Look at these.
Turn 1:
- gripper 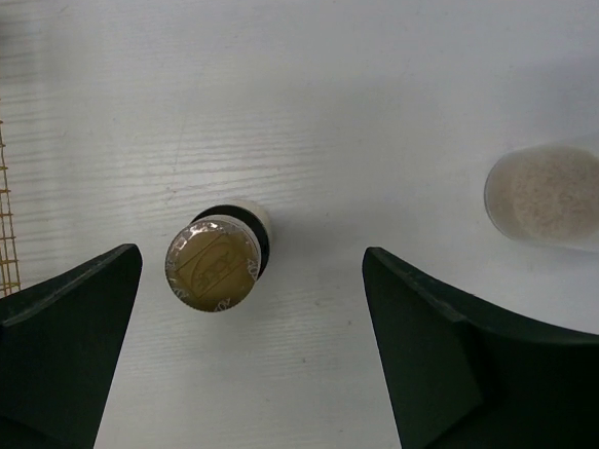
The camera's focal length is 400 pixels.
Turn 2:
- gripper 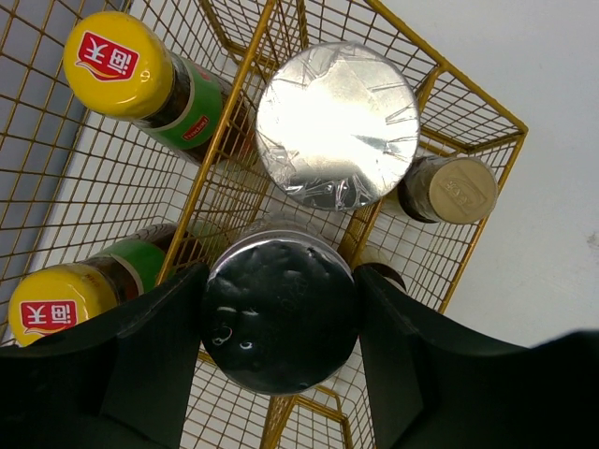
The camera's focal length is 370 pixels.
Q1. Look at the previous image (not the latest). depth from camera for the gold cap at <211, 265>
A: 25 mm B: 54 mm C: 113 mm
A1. C: 113 mm

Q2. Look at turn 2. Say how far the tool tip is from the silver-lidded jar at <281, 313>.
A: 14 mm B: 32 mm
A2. B: 32 mm

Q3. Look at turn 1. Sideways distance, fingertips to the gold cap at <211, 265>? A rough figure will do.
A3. 10 mm left

